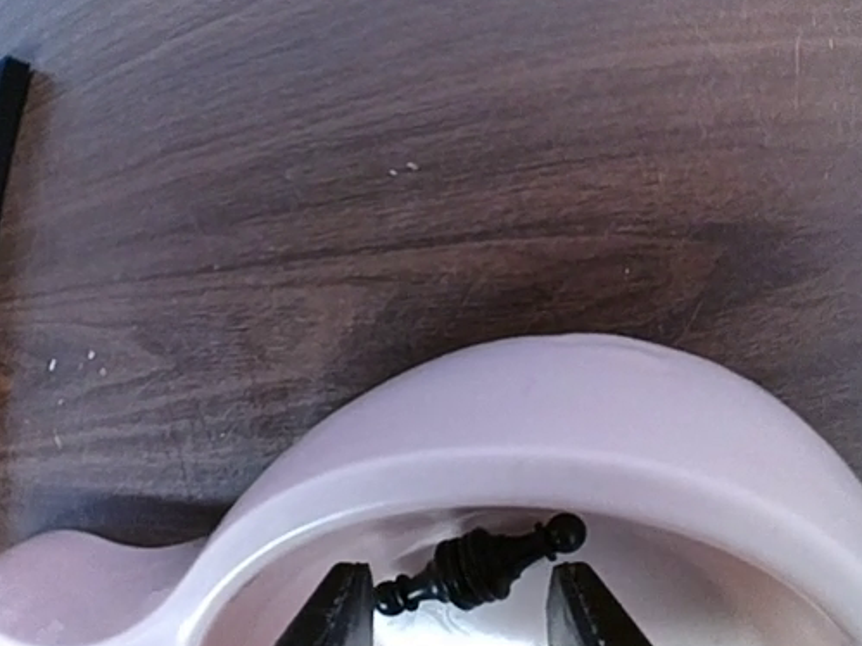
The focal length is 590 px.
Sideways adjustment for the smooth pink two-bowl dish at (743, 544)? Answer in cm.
Right: 3.5 centimetres
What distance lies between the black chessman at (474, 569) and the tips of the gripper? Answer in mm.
Roughly 12 millimetres
